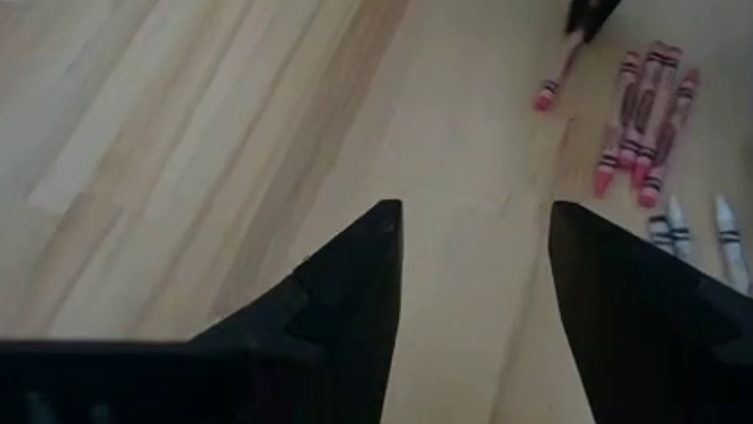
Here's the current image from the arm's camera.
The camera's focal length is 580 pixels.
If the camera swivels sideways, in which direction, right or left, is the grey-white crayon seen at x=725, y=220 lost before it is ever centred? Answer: left
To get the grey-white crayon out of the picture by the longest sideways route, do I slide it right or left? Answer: left
